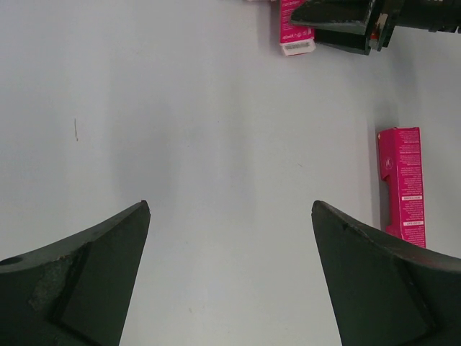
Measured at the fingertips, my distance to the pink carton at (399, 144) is 26.8cm.
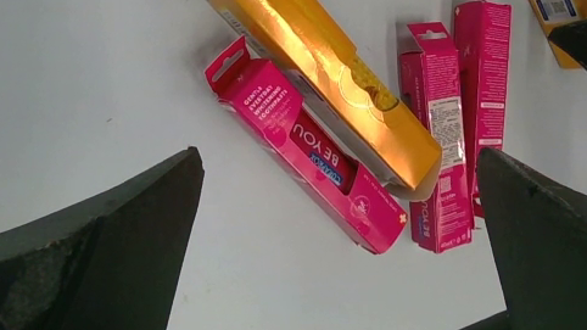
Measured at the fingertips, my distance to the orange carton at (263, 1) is 14.9cm.
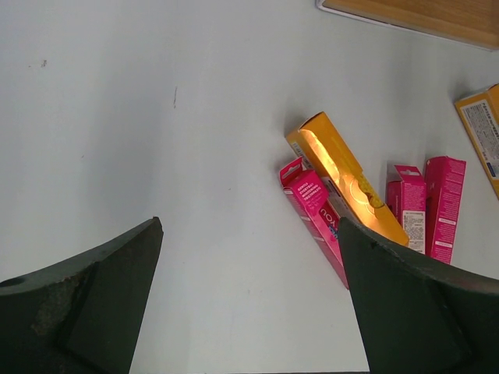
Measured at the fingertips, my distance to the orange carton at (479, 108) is 43.4cm.
